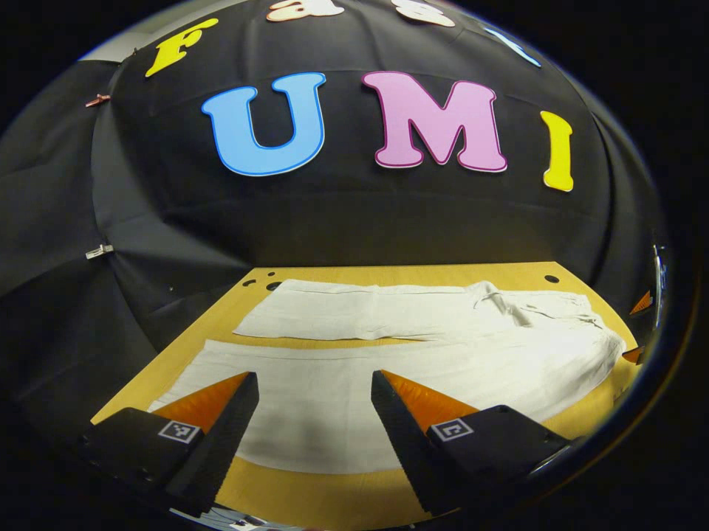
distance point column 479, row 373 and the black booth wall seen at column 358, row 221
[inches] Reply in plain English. Roughly 20.4 inches in a straight line.
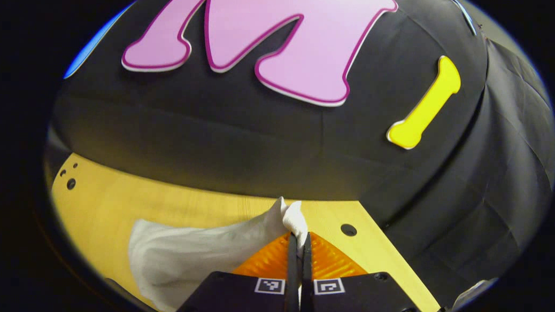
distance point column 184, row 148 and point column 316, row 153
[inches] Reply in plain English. Roughly 9.5 inches in a straight line.
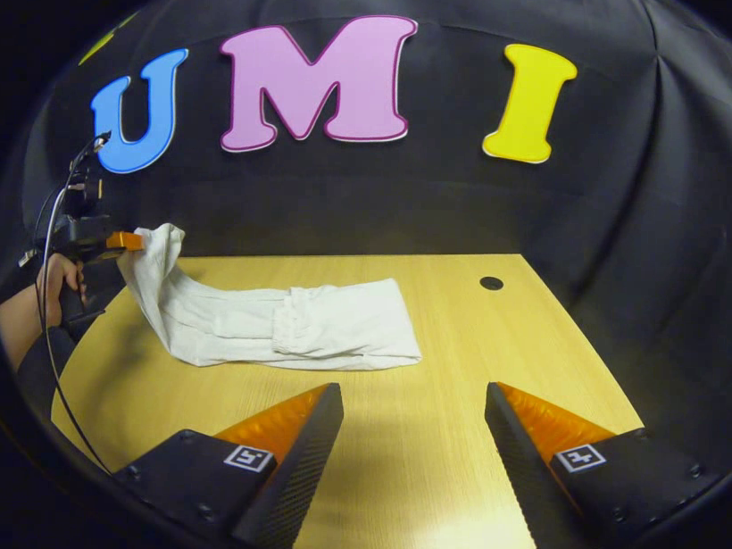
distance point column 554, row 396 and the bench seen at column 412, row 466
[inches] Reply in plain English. Roughly 10.0 inches in a straight line.
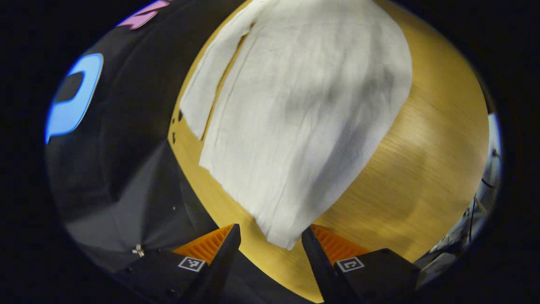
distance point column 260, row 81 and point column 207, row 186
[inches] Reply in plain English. Roughly 10.1 inches in a straight line.
